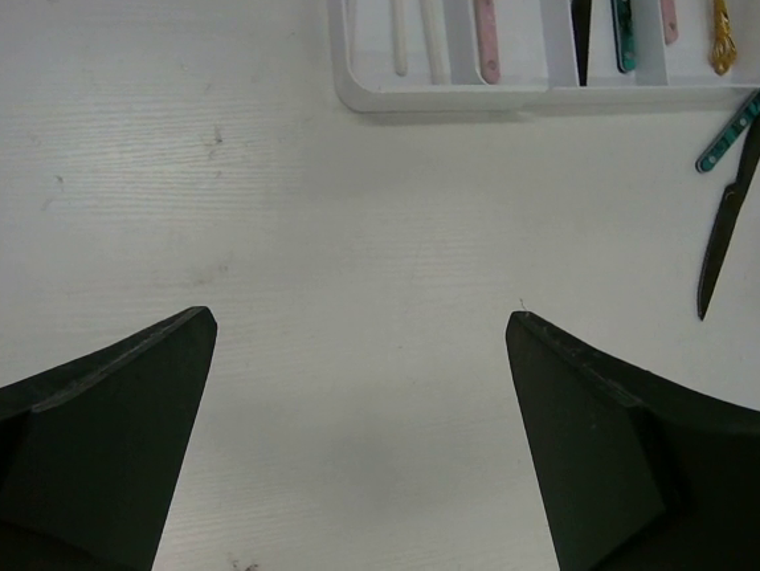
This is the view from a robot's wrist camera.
### On screen, must the black knife @ (x=734, y=196) move down or up to reach the gold spoon @ (x=724, y=53)?
(A) down (B) up
B

### What direction should the gripper shift laterally to get closer to the black knife @ (x=734, y=196)?
(A) left (B) right
B

### If the gripper were moved to the right, would it end up farther from the gold spoon @ (x=724, y=53)?
(A) Yes (B) No
B

### Say the robot moves its gripper 200 mm forward in the direction it's pointing. Would the fingertips end up past where they'd be level with the gold spoon @ (x=724, y=53)?
(A) Yes (B) No
B

### Suppose the gripper extends 110 mm forward. Do the fingertips end up beyond the point level with the black knife @ (x=734, y=196)?
(A) No (B) Yes
A

